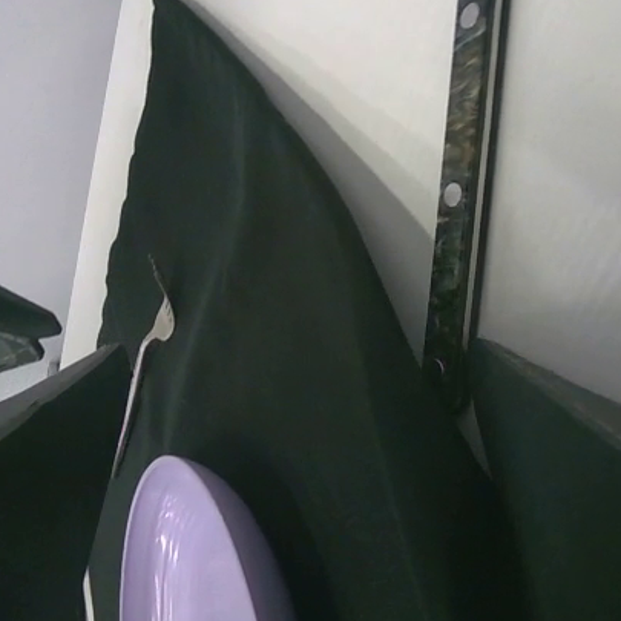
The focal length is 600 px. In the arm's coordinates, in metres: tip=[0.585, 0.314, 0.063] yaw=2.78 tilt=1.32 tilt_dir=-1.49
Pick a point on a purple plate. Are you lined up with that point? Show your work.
Purple plate: pixel (201, 583)
Going straight down, the gripper lands at: (407, 360)
Offset right in the image ≈ -0.163 m
Offset up in the image ≈ -0.099 m
Image right, in the arm's axes = (cos(yaw), sin(yaw)) = (cos(2.78), sin(2.78)) = (-0.935, 0.354)
Image up, in the arm's axes = (-sin(yaw), cos(yaw)) = (-0.354, -0.935)
Move = offset right × image right + offset up × image up = -0.163 × (-0.935, 0.354) + (-0.099) × (-0.354, -0.935) = (0.187, 0.035) m
Goal = tip + move = (0.585, 0.314) + (0.187, 0.035) = (0.772, 0.349) m
Length of the move = √(0.187² + 0.035²) = 0.190 m
Lined up (within 0.02 m)? 0.190 ≥ 0.02, so no
